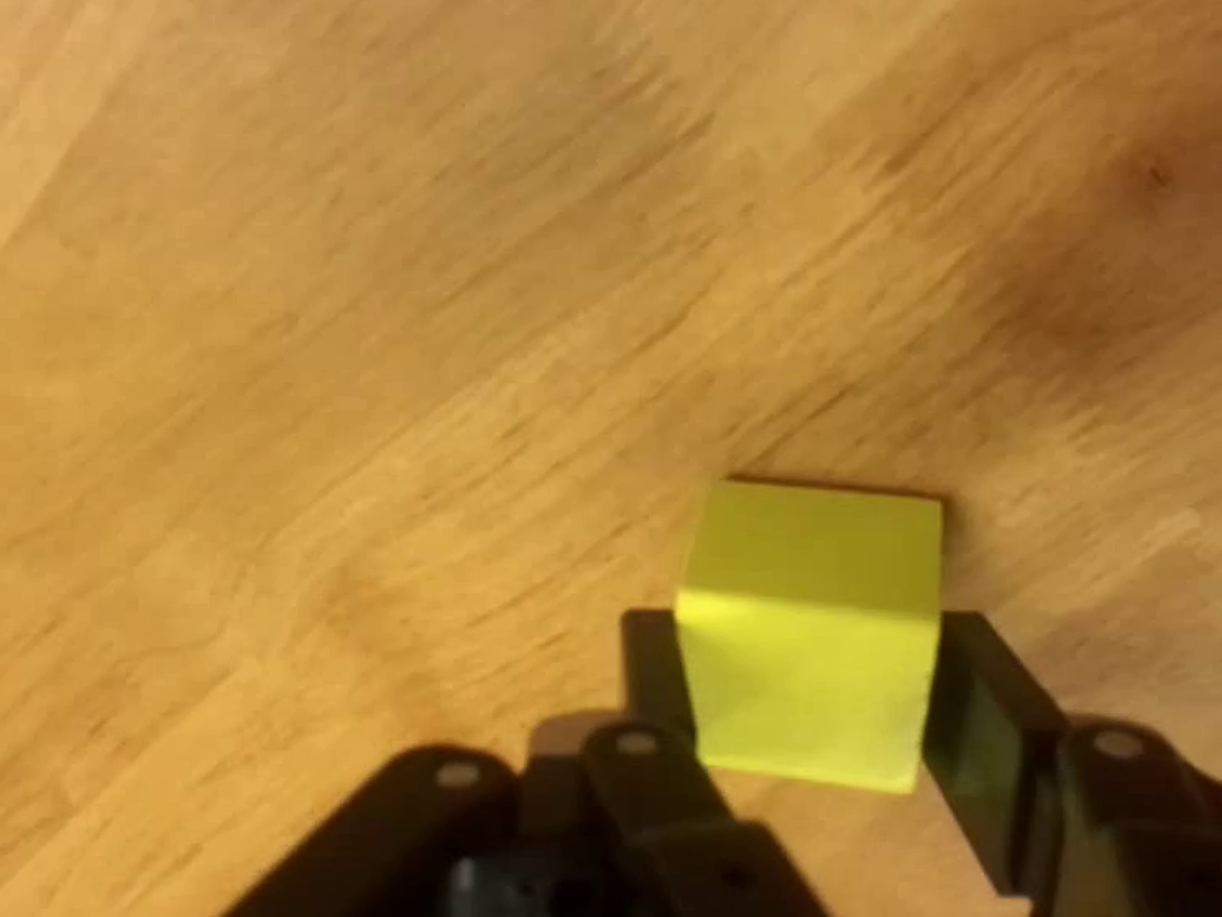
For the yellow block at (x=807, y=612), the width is 34 millimeters.
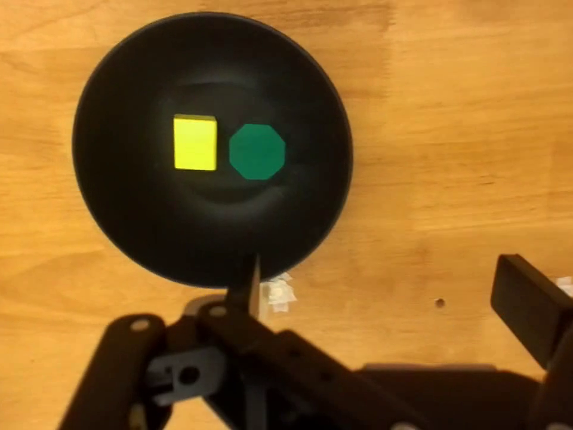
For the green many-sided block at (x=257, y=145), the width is 41 millimeters.
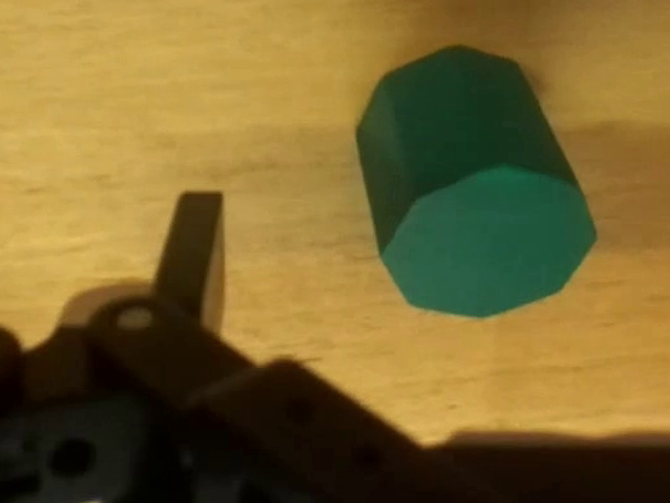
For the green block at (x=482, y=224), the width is 36 millimeters.
